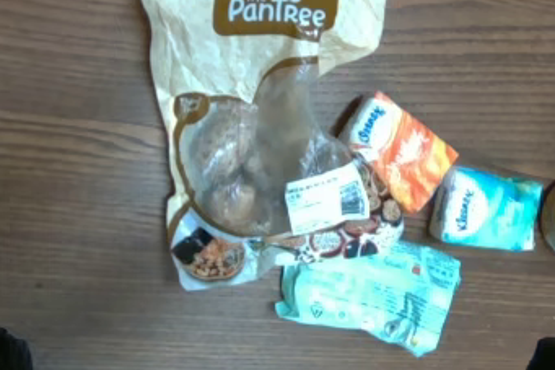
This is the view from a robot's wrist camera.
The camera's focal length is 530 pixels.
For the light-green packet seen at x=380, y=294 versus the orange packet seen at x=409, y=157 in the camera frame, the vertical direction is down.
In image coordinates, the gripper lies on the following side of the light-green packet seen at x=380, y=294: left.
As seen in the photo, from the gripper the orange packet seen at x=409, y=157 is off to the right.
